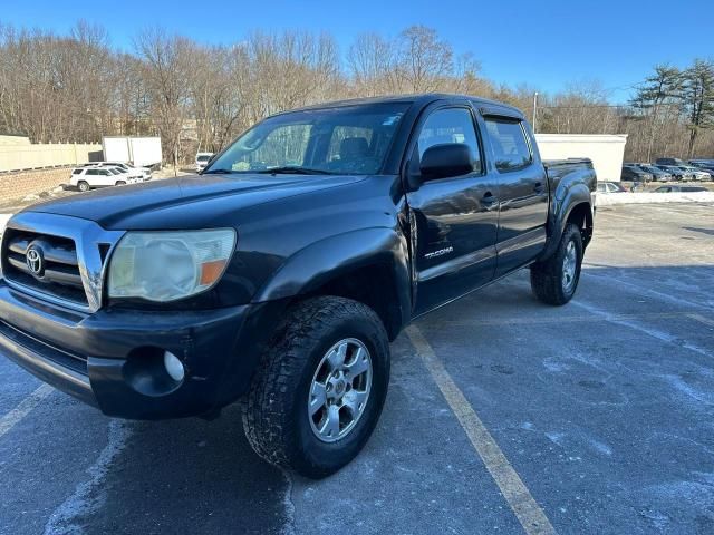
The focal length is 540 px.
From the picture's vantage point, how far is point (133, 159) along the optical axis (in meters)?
48.8

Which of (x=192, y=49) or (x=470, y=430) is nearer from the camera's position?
(x=470, y=430)

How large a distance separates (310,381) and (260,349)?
30 centimetres

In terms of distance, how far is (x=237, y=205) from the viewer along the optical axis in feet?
7.63

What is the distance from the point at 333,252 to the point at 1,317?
1.70m

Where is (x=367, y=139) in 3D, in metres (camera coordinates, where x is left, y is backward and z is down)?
(-0.07, -3.31, -0.78)

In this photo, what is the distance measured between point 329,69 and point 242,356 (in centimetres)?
5110

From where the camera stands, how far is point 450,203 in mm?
3404

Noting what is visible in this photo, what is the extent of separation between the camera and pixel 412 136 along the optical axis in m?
3.24

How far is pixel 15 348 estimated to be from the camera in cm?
259

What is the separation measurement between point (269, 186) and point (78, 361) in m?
1.19

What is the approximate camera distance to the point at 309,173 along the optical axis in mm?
3207

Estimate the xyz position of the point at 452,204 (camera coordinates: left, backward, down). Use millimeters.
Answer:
(-605, -3426, -400)

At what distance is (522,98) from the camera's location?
68125 mm

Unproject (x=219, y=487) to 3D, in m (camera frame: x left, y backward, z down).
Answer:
(0.66, -2.57, 1.05)

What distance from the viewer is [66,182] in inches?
1626

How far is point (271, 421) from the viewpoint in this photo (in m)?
2.33

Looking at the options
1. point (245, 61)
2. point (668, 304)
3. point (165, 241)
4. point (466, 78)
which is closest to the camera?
point (165, 241)

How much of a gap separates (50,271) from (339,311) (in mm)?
1298

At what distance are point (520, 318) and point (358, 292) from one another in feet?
8.84

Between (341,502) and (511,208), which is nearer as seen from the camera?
(341,502)

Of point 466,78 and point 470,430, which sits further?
point 466,78

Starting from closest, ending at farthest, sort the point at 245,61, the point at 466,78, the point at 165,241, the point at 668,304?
the point at 165,241
the point at 668,304
the point at 466,78
the point at 245,61
